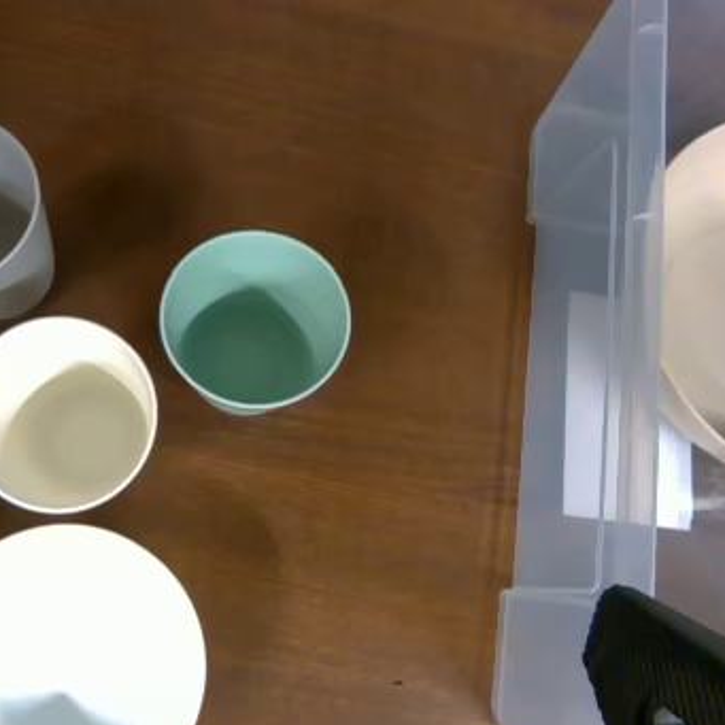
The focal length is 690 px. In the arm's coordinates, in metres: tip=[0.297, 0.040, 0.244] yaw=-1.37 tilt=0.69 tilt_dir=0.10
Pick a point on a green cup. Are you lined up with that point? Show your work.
Green cup: pixel (254, 298)
Where the gripper would land, going straight down: (223, 566)
Gap right in the picture ≈ 0.012 m
Gap up in the picture ≈ 0.133 m
Picture right, in the arm's axes = (cos(yaw), sin(yaw)) = (cos(-1.37), sin(-1.37)) = (0.199, -0.980)
Picture up, in the arm's axes = (-sin(yaw), cos(yaw)) = (0.980, 0.199)
Move = gap right · picture right + gap up · picture up = 0.012 · (0.199, -0.980) + 0.133 · (0.980, 0.199) = (0.133, 0.015) m
Goal = tip + move = (0.297, 0.040) + (0.133, 0.015) = (0.430, 0.055) m
Distance to move = √(0.133² + 0.015²) = 0.134 m
Lined up (within 0.02 m)? 0.134 ≥ 0.02, so no
